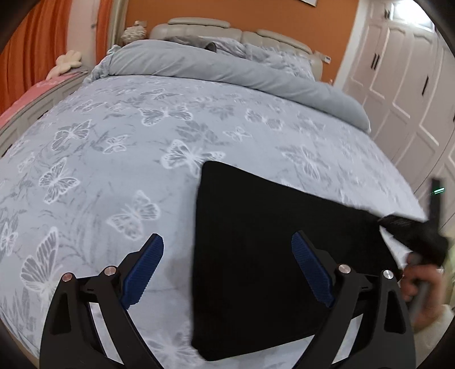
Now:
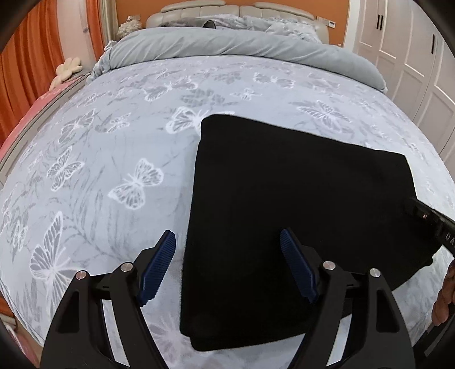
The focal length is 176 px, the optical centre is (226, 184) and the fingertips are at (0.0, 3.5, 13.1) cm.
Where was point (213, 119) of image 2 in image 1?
[209, 166]
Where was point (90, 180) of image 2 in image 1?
[87, 202]
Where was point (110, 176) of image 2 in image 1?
[108, 203]
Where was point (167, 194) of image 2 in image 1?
[164, 230]
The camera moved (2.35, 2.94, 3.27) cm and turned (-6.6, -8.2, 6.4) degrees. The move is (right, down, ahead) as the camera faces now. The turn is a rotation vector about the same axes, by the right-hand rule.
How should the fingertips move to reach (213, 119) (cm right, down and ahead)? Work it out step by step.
Match in image 1: (209, 166)
Lens distortion: too large to triangulate
Depth ≈ 21.9 cm
Right of the camera ≈ -1.6 cm
Down from the camera ≈ -8.6 cm
From the fingertips = (right, down, depth) - fingertips = (-1.6, -8.6, 21.9) - (0.0, 3.5, 13.1) = (-1.6, -12.1, 8.8) cm
Is that point where the fingertips would close? no
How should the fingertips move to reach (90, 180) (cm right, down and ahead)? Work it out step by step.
Match in image 1: (87, 202)
Lens distortion: large, but it mostly cancels out here
Corrected for the turn = (87, 202) rotated by (6.6, 8.2, -6.4) degrees = (126, 193)
Disparity in x = 126 - 90 = 36 px
Pixels from centre = 126 - 226 = -100 px
Depth = (focal length × move right - pixels from centre × move ahead) / disparity = (176 × 2.35 - (-100) × 3.27) / 36 = (413.6 - (-327)) / 36 = 740.6 / 36 = 20.6 cm
Right of the camera ≈ -20.3 cm
Down from the camera ≈ -0.6 cm
From the fingertips = (right, down, depth) - fingertips = (-20.3, -0.6, 20.6) - (0.0, 3.5, 13.1) = (-20.3, -4.1, 7.5) cm
Is that point where the fingertips would close? no
